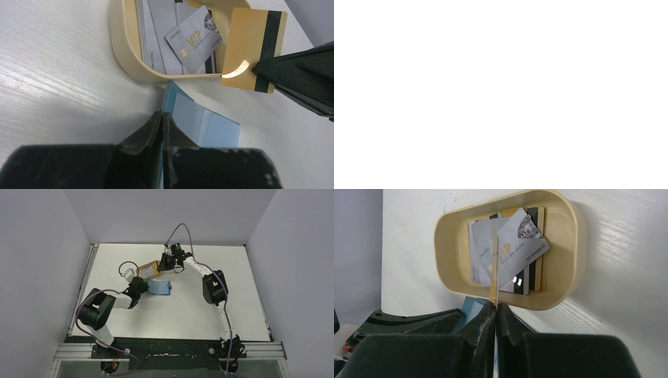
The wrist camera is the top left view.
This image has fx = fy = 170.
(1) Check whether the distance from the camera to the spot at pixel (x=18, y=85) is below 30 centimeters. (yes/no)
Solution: Yes
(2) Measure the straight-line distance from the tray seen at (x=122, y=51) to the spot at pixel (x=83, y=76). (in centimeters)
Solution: Roughly 4.0 centimeters.
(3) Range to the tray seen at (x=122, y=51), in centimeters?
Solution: 14.2 centimeters, roughly.
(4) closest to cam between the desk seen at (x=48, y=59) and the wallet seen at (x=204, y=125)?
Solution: The desk, by the look of it.
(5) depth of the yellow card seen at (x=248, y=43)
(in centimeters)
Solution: The camera is 17.4 centimeters from the yellow card seen at (x=248, y=43).
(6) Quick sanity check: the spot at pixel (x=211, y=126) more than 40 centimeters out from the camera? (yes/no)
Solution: No
